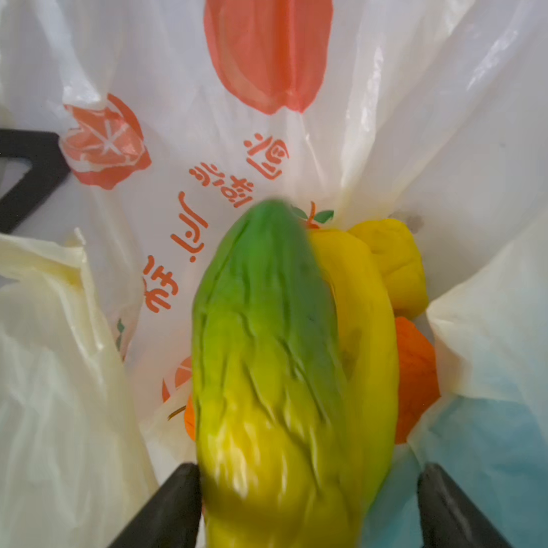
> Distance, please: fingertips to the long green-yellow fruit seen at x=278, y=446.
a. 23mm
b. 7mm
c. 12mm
a
